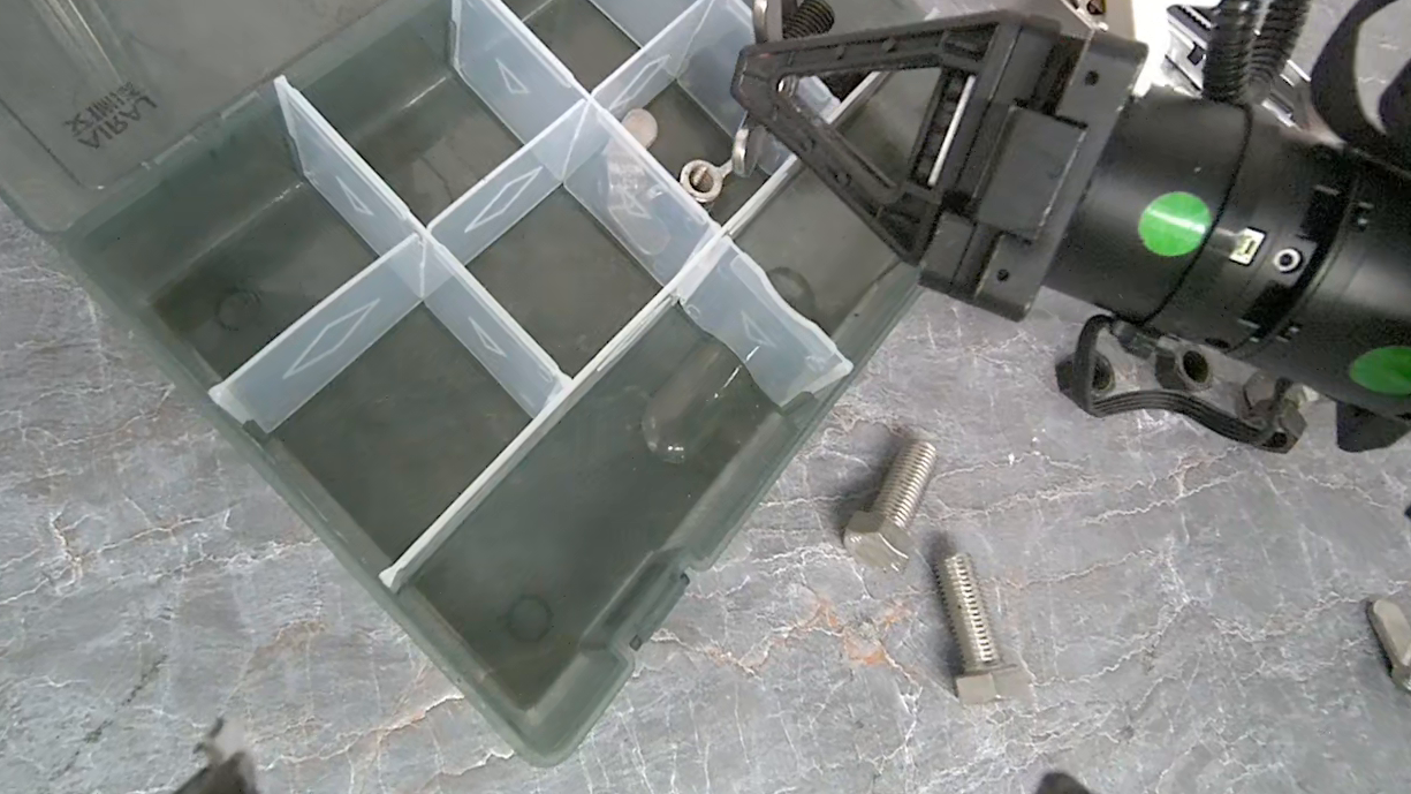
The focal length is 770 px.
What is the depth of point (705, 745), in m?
0.27
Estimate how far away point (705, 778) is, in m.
0.26
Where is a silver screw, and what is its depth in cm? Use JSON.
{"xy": [877, 532], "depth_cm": 27.9}
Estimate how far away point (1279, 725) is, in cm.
32.6
